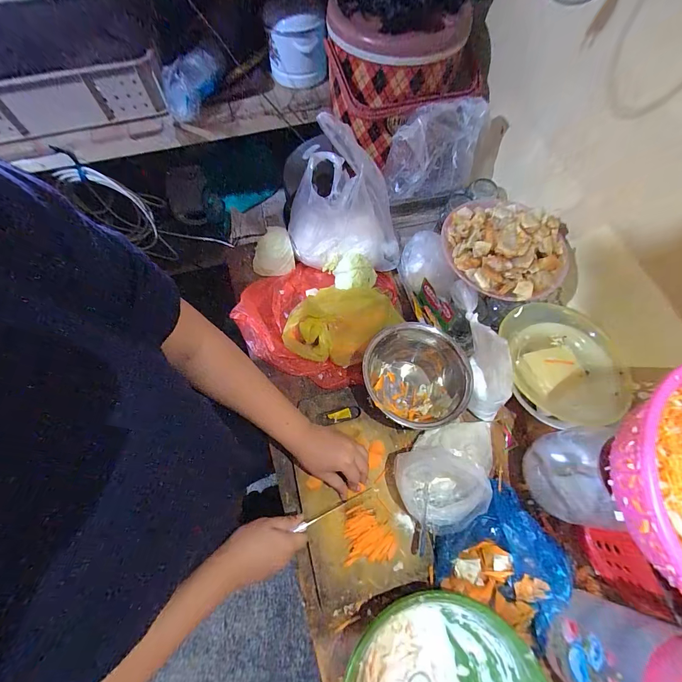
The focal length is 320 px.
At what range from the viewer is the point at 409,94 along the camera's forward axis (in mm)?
645

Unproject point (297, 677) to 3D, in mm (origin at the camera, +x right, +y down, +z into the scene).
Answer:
(-135, 1045, 1004)

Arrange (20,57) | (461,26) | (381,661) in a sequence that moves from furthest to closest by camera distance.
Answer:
(20,57), (461,26), (381,661)

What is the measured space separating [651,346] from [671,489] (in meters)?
0.320

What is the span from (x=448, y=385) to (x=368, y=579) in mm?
319

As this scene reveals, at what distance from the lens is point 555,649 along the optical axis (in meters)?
0.415

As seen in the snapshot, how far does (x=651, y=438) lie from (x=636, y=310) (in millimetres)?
338

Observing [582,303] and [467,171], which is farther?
[467,171]

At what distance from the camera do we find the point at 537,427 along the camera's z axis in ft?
1.895

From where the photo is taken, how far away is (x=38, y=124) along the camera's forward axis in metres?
0.908

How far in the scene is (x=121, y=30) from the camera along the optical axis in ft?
2.715

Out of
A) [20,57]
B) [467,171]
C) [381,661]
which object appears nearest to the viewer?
[381,661]

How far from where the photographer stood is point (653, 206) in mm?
499

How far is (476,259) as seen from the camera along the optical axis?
54.0 cm

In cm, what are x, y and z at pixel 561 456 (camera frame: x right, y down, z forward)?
(35.4, 18.5, 51.8)

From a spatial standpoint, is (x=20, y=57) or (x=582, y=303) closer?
(x=582, y=303)

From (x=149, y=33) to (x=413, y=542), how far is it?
1.324m

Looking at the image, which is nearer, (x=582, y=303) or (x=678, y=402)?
(x=678, y=402)

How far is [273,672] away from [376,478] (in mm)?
986

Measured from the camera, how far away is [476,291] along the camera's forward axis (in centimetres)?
53.8

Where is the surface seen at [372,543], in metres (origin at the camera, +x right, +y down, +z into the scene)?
(0.048, 0.303, 0.485)

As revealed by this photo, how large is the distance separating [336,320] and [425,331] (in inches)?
5.99

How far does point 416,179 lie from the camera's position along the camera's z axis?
2.295 ft
